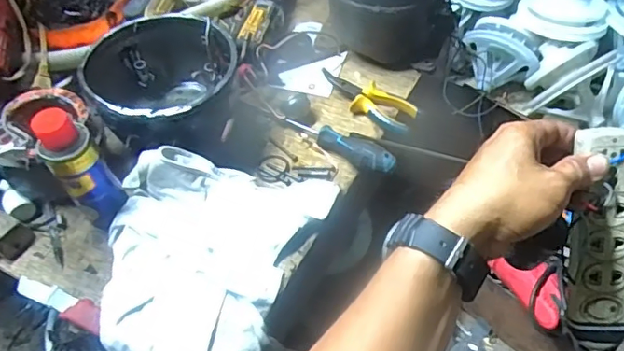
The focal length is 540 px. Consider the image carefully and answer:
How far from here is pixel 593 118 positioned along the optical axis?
0.834 meters

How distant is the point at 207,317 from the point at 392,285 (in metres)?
0.303

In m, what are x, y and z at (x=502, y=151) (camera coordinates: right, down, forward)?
(0.130, -0.016, 0.356)

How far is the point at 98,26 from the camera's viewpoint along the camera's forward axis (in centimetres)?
78.8

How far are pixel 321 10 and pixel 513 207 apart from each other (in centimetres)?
66.5

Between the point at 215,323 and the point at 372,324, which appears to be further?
the point at 215,323

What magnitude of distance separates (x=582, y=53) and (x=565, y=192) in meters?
0.591

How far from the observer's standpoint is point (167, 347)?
0.557 metres

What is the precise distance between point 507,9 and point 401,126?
16.24 inches

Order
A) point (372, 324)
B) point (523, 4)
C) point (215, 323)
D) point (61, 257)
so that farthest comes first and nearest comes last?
point (523, 4) → point (61, 257) → point (215, 323) → point (372, 324)

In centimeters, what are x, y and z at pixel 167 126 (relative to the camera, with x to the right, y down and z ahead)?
(-16.5, -5.7, 64.0)

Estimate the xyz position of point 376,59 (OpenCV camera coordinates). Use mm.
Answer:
(97, -170, 781)

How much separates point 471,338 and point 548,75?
17.62 inches

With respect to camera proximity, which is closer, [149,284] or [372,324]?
[372,324]

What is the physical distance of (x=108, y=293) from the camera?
588mm

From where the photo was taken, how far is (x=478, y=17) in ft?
3.166

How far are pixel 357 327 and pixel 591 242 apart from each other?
20.3 cm

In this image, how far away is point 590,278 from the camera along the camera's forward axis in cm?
40.1

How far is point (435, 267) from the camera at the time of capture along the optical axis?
325 mm

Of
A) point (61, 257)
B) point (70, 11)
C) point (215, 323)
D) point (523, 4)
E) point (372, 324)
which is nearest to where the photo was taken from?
point (372, 324)

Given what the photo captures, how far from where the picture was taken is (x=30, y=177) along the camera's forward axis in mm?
693

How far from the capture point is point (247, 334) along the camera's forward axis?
0.568m

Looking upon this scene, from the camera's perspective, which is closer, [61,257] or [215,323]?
[215,323]
